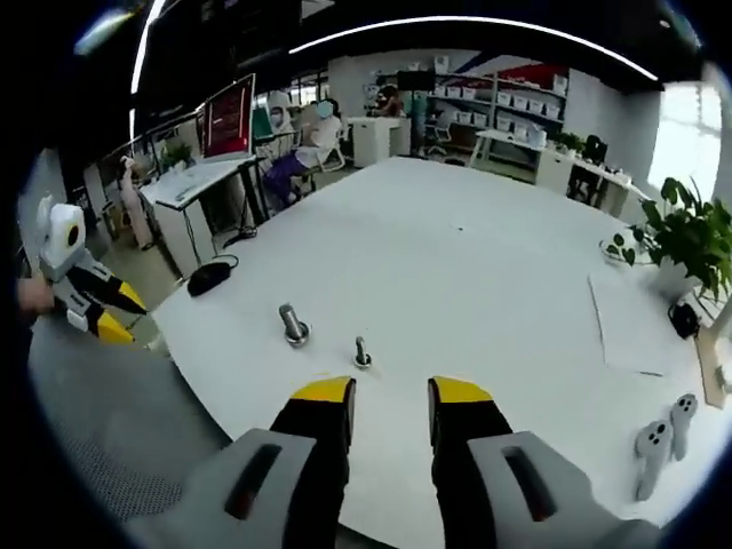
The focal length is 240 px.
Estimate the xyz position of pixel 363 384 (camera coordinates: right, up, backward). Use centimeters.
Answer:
(-2.4, -13.8, -27.4)

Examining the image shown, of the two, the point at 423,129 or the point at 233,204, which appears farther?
the point at 423,129

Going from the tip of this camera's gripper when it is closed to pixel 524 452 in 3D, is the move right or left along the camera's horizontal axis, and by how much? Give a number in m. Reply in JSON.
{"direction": "right", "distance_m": 0.030}

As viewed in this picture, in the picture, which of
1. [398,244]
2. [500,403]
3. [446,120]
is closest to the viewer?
[500,403]

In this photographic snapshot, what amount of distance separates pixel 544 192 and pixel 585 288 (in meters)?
0.628

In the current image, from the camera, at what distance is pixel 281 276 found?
1.429 ft

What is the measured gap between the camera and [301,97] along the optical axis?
4489 mm

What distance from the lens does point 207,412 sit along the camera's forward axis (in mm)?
221

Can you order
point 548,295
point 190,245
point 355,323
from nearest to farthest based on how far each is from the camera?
point 355,323, point 548,295, point 190,245

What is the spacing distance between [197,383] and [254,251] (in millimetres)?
336

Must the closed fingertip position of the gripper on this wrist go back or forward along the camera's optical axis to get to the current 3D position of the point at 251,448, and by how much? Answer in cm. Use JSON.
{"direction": "back", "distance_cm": 8.0}

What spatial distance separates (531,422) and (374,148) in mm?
3799

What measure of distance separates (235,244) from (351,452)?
0.550 metres

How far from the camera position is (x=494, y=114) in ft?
13.071

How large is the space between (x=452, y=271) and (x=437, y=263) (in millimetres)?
34

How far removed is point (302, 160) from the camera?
1987 mm

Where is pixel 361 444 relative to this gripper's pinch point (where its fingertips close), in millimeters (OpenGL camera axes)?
(-34, -132, -87)

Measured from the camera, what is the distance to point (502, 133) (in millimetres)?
2848

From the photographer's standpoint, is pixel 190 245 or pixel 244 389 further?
pixel 190 245

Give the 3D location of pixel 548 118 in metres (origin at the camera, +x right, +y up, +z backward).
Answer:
(3.398, 3.168, -3.311)

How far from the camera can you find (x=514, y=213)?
2.076ft

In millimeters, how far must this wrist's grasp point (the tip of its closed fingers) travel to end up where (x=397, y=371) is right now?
175

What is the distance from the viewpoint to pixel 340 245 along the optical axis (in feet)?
1.663

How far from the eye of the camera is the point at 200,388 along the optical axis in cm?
24.7

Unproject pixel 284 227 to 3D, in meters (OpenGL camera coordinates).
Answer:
(-0.256, 0.119, -0.585)

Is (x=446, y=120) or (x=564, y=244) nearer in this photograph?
(x=564, y=244)

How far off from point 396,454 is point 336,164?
8.030 feet
